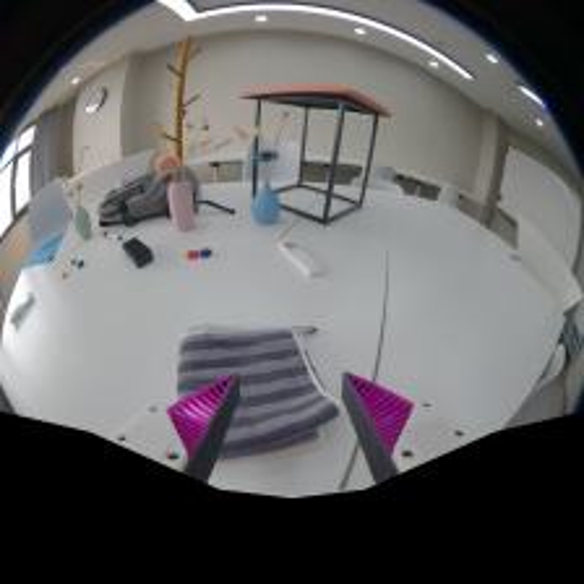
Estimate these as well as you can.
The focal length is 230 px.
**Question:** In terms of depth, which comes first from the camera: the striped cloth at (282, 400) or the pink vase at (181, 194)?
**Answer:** The striped cloth

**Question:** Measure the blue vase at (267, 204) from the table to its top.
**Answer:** 0.119 m

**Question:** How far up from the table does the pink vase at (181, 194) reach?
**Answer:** 0.146 m

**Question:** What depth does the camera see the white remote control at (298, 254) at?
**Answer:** 0.531 m

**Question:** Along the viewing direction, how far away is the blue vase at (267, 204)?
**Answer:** 0.633 m

